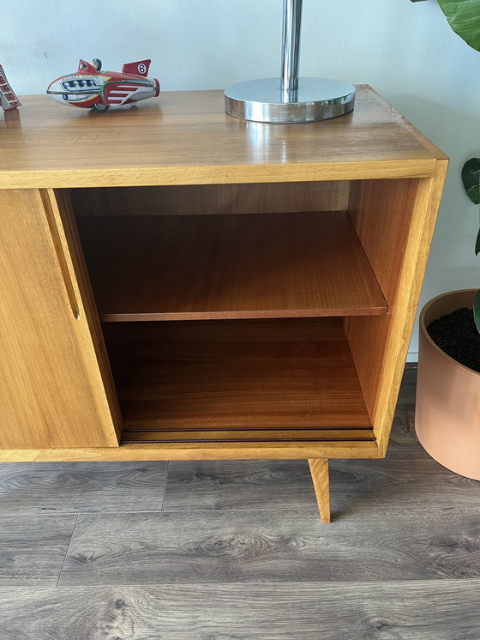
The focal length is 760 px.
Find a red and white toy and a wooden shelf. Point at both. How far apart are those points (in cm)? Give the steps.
Red and white toy: at (105, 86), depth ≈ 127.1 cm
Wooden shelf: at (229, 268), depth ≈ 132.4 cm
Gap across the image ≈ 36.3 cm
Depth gap = 132.4 - 127.1 = 5.3 cm
Straight-line distance = √(gap across the image² + depth gap²) = √(36.3² + 5.3²) = 36.7 cm
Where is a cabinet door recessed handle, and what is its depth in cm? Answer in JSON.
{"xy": [59, 252], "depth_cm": 112.3}
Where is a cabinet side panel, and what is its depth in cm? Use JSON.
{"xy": [399, 281], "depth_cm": 117.0}
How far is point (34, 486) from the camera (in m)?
1.571
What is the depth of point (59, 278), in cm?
114.1
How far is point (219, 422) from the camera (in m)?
1.360
